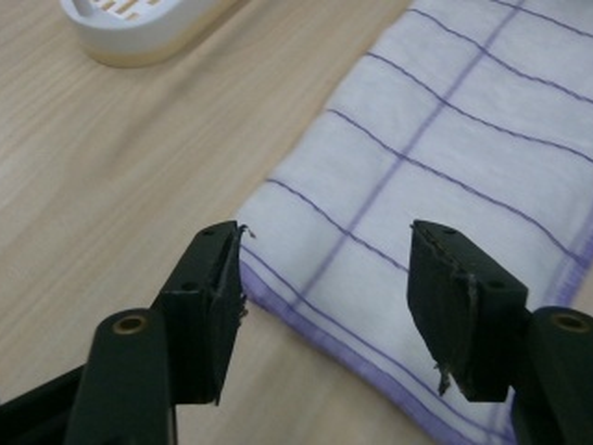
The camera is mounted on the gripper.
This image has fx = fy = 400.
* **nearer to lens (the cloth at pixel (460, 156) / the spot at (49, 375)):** The spot at (49, 375)
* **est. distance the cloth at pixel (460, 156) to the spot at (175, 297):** 17 cm
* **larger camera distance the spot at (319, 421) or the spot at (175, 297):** The spot at (319, 421)
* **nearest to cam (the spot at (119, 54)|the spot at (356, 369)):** The spot at (356, 369)
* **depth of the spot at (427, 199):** 18 cm
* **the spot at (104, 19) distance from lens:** 20 cm
